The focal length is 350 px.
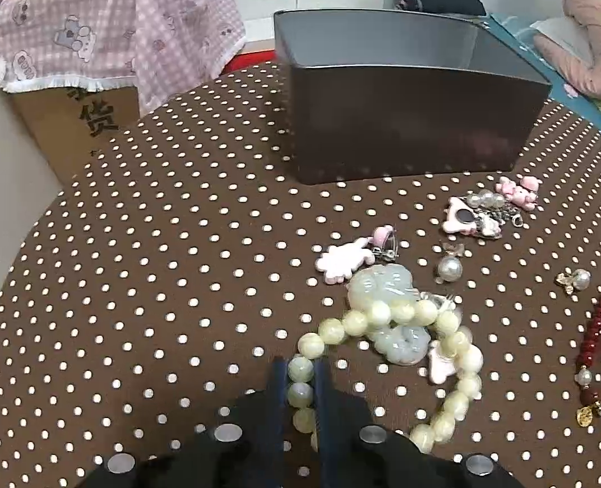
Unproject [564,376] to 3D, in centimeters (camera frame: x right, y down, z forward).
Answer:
(12.4, 5.8, 11.9)

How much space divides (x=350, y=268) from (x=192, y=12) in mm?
939

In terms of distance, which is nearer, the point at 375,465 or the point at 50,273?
the point at 375,465

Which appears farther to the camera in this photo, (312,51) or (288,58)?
(312,51)

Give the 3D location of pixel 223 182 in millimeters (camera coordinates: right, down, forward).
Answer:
(-43, -35, 191)

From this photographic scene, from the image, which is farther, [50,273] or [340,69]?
[50,273]

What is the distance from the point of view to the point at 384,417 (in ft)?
0.382

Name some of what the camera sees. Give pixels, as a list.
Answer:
- pale bead bracelet (469, 359)

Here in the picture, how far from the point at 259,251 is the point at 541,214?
0.556 feet

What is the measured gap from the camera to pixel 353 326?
13.2 cm

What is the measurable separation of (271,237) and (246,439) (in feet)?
0.351

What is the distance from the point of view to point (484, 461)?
0.059 metres

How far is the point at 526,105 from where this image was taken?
0.497 ft

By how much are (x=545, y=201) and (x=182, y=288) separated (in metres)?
0.221

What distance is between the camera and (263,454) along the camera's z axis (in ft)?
0.225

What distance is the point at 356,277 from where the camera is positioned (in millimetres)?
146

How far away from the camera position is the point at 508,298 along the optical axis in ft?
0.473

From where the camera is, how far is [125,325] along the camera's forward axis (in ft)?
0.462
